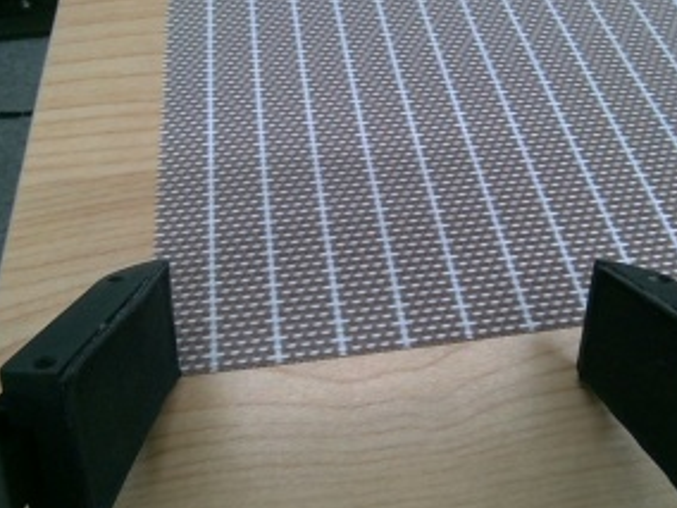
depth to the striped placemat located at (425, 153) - 12.8 centimeters
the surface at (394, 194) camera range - 12.2 centimeters
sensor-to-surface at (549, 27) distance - 15.1 centimeters
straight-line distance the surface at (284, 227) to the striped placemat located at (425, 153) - 4.0 centimeters
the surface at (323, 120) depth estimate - 13.4 centimeters
